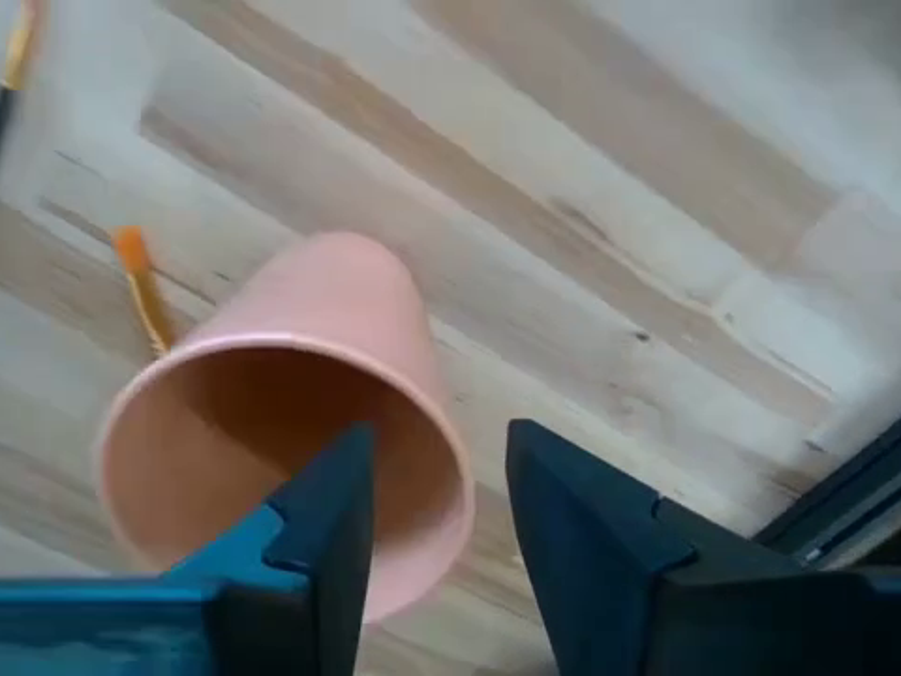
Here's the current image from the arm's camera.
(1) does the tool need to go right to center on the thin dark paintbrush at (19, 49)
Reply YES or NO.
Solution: NO
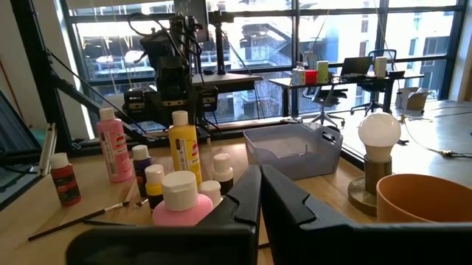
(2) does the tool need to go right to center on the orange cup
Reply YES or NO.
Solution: YES
